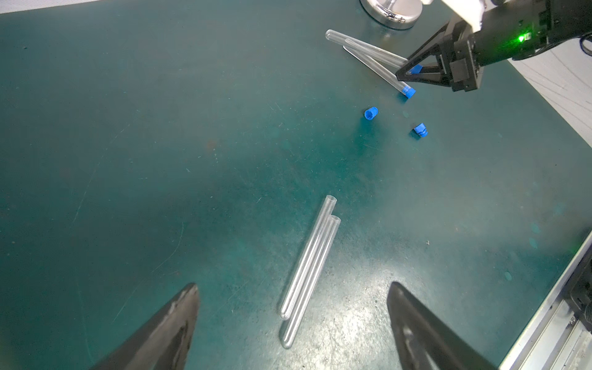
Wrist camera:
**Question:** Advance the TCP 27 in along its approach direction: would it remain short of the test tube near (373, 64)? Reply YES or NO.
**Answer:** NO.

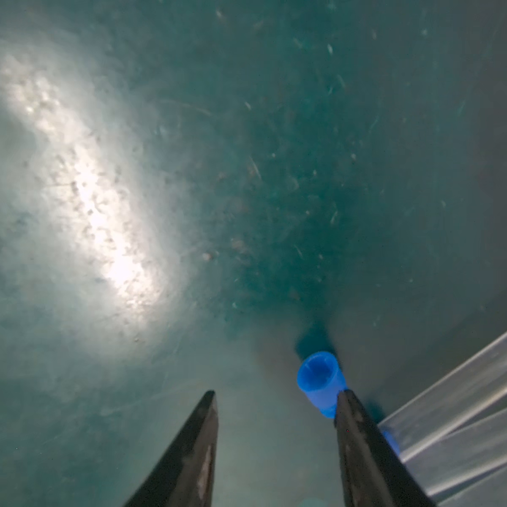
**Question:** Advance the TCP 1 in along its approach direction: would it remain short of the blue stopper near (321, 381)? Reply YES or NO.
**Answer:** NO.

